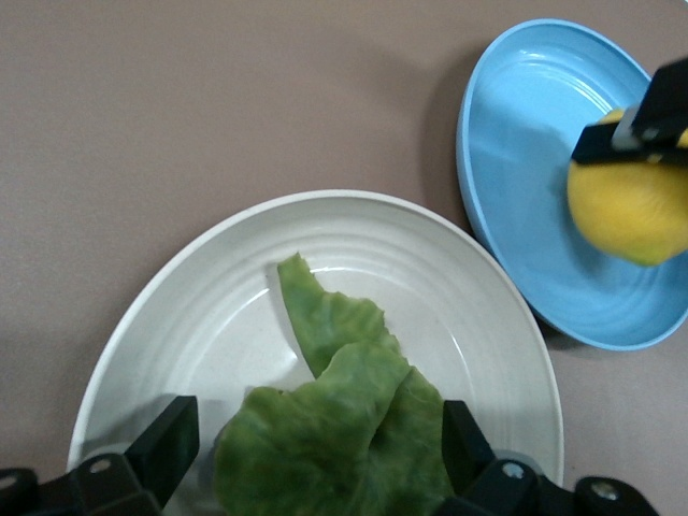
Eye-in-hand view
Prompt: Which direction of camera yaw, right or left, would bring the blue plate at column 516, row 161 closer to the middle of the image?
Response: right

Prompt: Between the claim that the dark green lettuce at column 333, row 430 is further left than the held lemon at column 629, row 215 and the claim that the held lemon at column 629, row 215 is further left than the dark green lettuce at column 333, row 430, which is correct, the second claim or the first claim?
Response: the first claim

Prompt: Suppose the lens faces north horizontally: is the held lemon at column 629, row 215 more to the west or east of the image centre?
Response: east

